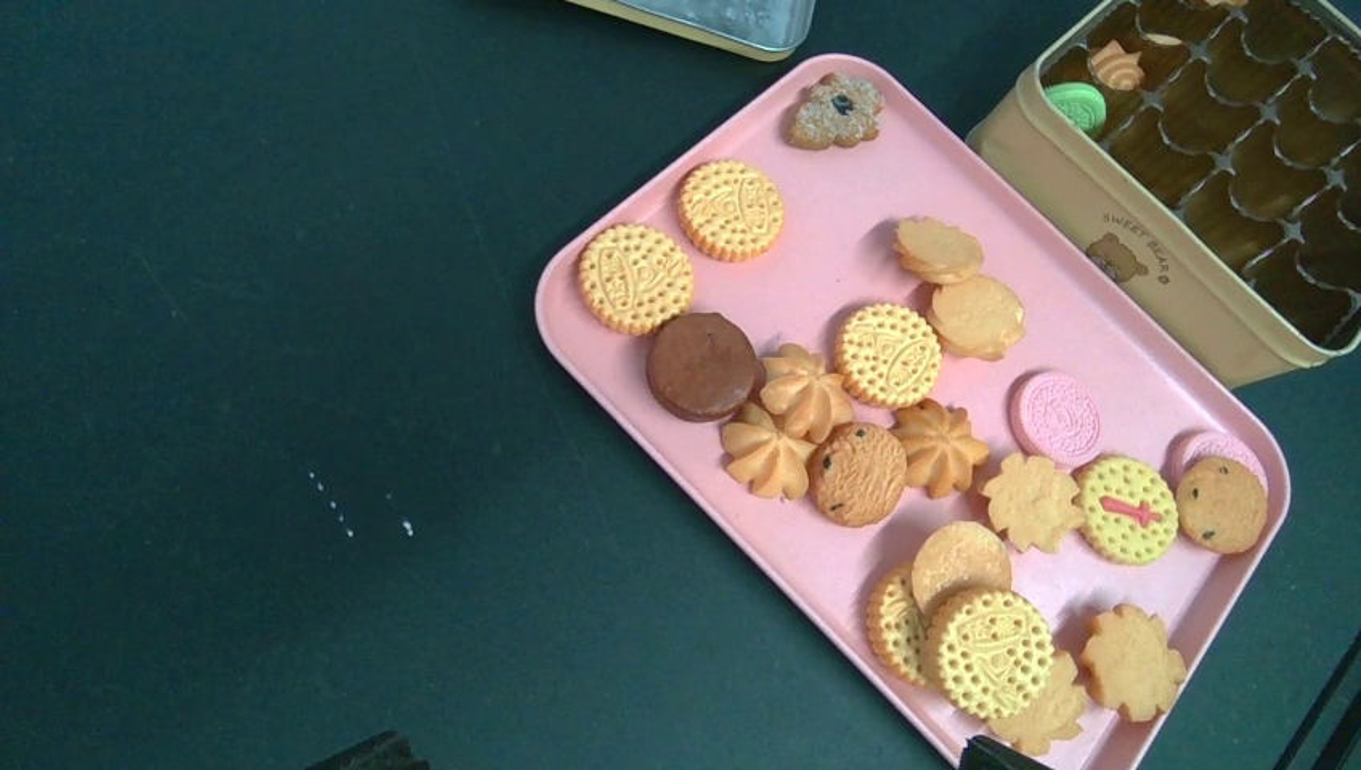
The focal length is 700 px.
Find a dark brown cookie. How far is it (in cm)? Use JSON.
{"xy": [706, 369], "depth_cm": 27.7}
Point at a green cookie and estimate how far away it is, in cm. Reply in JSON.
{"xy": [1074, 97], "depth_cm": 31.7}
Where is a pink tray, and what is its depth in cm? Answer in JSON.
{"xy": [787, 295], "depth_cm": 31.0}
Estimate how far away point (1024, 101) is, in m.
0.311
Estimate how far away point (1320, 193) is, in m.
0.327
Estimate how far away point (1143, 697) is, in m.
0.273
